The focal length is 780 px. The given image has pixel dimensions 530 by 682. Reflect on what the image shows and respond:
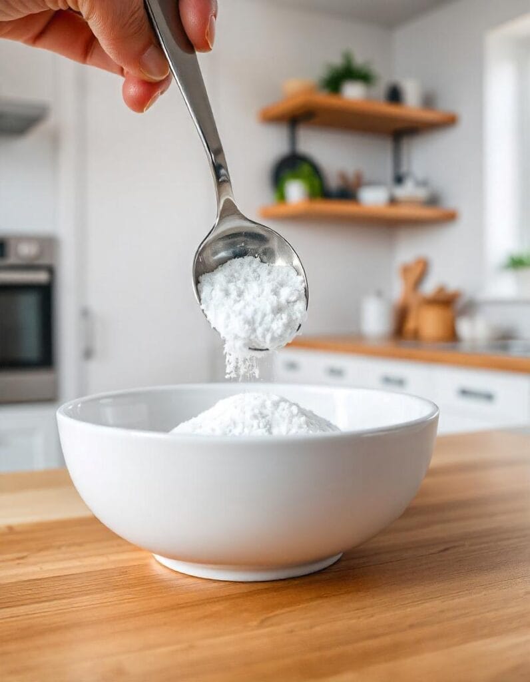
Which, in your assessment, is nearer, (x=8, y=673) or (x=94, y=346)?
(x=8, y=673)

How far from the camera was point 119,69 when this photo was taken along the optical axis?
101cm

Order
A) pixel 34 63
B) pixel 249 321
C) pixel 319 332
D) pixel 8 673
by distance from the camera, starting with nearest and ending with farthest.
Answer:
pixel 8 673, pixel 249 321, pixel 34 63, pixel 319 332

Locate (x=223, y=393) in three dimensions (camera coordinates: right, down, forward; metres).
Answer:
(-0.04, 0.06, 0.82)

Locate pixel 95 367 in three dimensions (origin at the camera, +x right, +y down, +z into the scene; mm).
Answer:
(-686, 107, 3158)

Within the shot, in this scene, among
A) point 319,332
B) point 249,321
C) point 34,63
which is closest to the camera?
point 249,321

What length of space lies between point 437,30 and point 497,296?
128 cm

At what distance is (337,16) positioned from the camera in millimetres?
3672

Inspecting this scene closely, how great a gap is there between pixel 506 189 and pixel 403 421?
9.68 ft

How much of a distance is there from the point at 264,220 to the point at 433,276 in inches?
33.3

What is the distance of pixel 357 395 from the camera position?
0.78m

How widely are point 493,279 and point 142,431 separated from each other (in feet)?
10.1

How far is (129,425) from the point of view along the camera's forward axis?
758 millimetres

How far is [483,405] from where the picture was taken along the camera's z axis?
8.00ft

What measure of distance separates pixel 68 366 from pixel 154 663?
277 centimetres

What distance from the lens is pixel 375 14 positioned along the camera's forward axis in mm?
3660

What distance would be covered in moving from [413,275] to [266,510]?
130 inches

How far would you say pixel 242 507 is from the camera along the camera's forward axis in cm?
52

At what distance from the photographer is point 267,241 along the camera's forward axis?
891 millimetres

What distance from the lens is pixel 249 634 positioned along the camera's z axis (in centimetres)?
47

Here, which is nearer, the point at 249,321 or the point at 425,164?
the point at 249,321

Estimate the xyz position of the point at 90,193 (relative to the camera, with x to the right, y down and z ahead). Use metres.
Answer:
(-0.71, -0.60, 3.15)

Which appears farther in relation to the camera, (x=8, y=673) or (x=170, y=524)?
(x=170, y=524)
